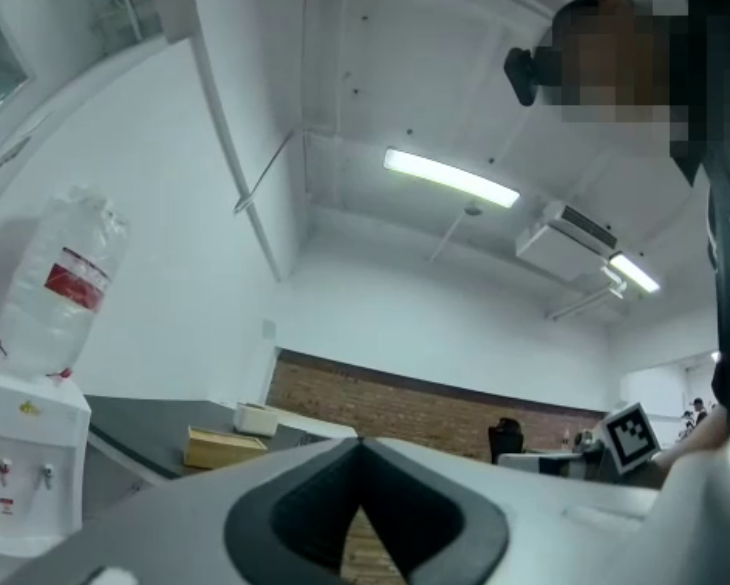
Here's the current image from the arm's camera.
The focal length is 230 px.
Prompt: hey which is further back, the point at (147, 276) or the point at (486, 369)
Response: The point at (486, 369), I'd say.

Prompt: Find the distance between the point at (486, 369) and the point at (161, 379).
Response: Around 3.15 m.

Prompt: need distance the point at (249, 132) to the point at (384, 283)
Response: 2.11 m or so.

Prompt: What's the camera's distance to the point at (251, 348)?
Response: Roughly 2.11 m from the viewpoint.

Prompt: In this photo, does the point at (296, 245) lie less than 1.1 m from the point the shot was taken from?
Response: no

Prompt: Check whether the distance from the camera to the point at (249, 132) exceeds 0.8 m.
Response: yes

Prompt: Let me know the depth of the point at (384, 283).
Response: Close to 2.92 m.

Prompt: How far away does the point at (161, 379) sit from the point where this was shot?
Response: 0.92 m or so.

